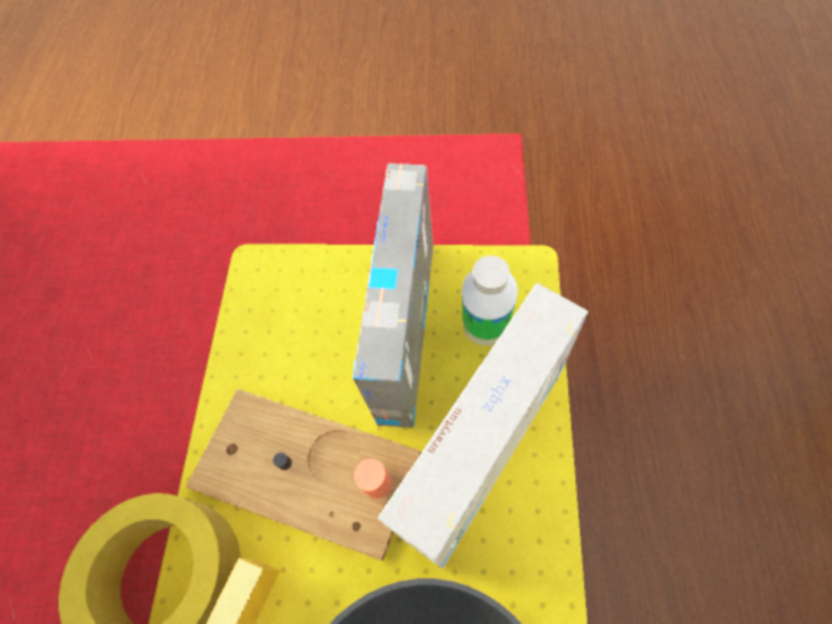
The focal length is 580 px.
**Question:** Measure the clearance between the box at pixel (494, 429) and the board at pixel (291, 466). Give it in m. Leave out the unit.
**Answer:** 0.007

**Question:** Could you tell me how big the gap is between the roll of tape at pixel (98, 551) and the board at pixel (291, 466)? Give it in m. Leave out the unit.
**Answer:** 0.007

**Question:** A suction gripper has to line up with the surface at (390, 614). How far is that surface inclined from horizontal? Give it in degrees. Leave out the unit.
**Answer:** 54

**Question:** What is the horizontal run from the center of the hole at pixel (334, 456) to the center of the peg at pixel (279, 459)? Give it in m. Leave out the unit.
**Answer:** 0.041

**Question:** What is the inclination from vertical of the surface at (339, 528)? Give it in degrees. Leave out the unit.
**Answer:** 90

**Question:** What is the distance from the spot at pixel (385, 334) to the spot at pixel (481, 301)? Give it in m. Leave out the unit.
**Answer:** 0.101

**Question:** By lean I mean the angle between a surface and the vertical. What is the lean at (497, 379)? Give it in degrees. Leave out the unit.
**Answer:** 90

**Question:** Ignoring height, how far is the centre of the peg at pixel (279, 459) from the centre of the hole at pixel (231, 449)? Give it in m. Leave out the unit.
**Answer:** 0.049

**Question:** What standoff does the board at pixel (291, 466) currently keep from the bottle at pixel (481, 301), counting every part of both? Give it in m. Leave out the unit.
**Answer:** 0.114

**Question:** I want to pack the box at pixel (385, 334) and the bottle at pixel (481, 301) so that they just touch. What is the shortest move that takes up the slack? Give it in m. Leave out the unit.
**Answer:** 0.036

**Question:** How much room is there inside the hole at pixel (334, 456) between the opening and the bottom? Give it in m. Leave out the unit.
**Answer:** 0.005

